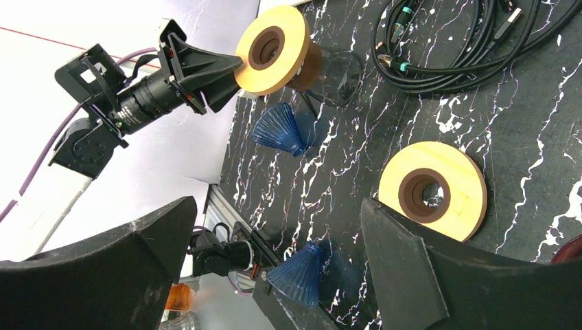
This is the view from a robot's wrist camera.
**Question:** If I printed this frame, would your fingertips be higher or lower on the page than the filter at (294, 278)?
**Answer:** higher

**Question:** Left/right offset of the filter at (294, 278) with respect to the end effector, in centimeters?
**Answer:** right 1.3 centimeters

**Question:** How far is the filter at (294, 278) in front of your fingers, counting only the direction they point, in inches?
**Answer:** approx. 3.1 inches

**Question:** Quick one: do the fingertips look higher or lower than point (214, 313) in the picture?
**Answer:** higher

